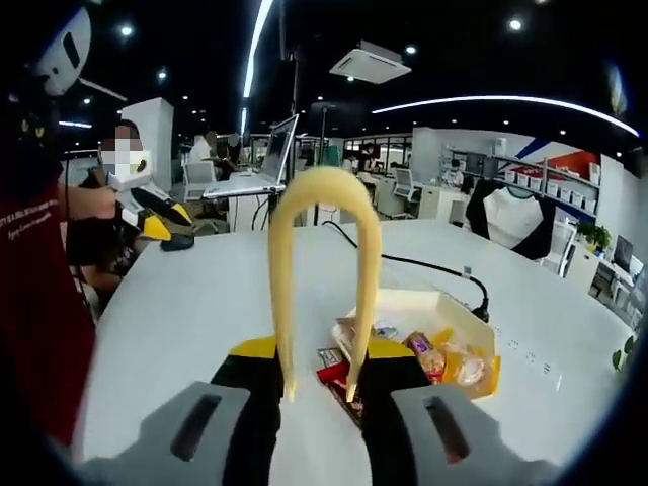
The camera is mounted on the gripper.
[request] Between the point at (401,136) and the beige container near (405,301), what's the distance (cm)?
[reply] roughly 590.3 cm
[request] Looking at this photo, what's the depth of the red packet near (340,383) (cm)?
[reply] roughly 17.3 cm
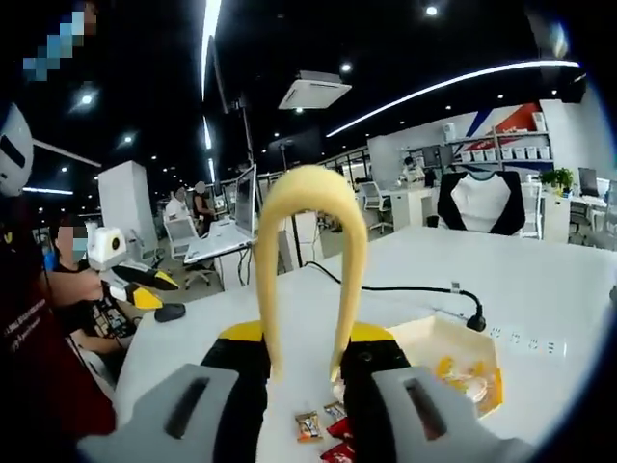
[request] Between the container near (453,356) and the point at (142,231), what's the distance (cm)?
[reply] roughly 510.0 cm
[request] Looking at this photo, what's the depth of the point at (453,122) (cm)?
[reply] roughly 336.7 cm
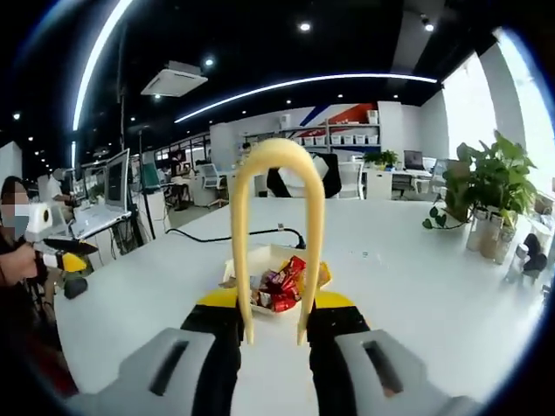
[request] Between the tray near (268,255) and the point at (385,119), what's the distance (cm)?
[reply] roughly 478.3 cm
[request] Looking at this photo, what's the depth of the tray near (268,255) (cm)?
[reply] roughly 43.6 cm
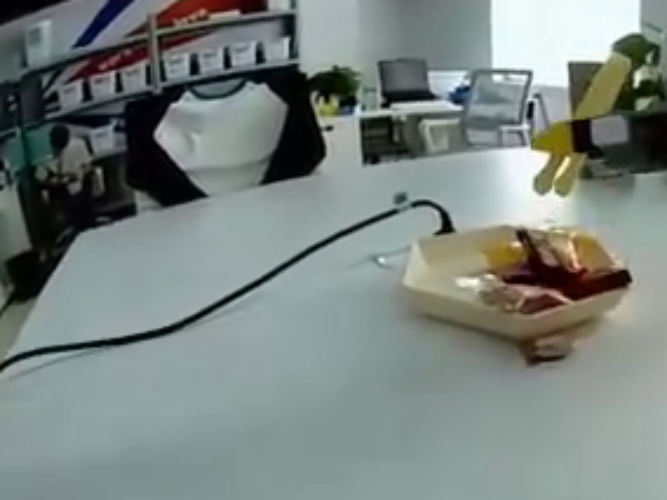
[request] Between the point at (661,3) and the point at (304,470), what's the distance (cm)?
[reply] roughly 302.3 cm
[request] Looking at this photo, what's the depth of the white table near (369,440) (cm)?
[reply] roughly 28.0 cm
